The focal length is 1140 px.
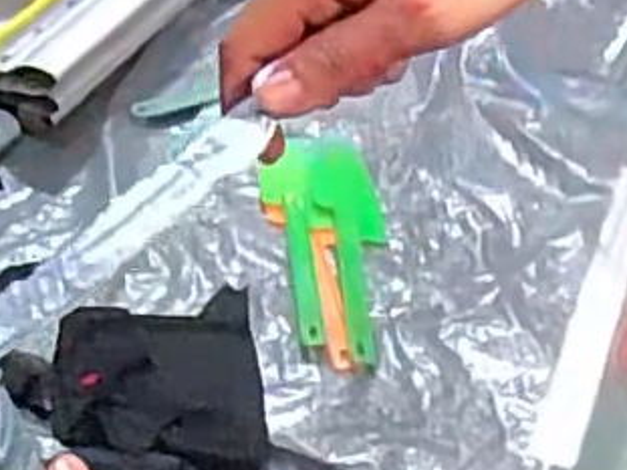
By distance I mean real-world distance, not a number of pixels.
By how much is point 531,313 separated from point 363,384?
0.472 feet

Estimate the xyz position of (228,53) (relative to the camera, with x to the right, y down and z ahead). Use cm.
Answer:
(-3.0, -6.4, 40.6)

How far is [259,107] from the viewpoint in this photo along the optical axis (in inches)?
15.77

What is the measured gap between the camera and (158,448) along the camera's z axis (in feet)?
2.362

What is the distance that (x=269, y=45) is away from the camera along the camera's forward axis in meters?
0.407

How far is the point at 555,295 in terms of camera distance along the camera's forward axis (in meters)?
0.867

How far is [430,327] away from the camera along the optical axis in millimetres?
844

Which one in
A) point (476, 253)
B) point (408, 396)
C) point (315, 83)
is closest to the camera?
point (315, 83)

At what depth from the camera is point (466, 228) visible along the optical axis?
921mm

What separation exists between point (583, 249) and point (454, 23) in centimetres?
55.1

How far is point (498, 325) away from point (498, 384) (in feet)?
0.187

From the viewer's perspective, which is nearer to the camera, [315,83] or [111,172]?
[315,83]

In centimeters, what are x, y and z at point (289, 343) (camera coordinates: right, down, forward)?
(-1.7, 7.8, 81.5)

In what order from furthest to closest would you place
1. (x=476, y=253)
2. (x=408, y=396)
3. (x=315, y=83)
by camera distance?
(x=476, y=253) → (x=408, y=396) → (x=315, y=83)

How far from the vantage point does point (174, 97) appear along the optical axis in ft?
3.404

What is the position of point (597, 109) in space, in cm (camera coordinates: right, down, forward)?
(24.4, -10.7, 104.5)

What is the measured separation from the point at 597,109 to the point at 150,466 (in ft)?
1.813

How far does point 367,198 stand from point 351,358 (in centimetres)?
19.4

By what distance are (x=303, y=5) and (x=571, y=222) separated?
0.567 metres

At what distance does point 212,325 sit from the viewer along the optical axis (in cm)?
82.6

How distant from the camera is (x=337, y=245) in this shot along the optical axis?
2.958 feet

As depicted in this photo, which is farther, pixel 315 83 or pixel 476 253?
pixel 476 253
